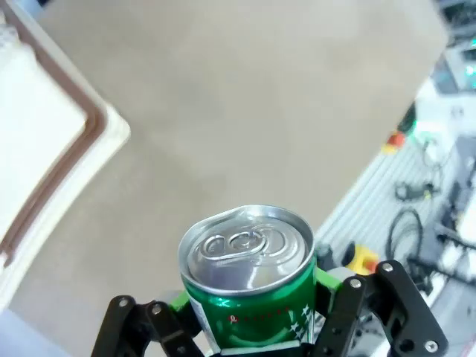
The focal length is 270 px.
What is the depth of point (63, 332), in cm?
34.0
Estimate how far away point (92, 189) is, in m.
0.338
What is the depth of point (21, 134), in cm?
28.7
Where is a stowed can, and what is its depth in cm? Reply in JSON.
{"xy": [247, 258], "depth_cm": 10.3}
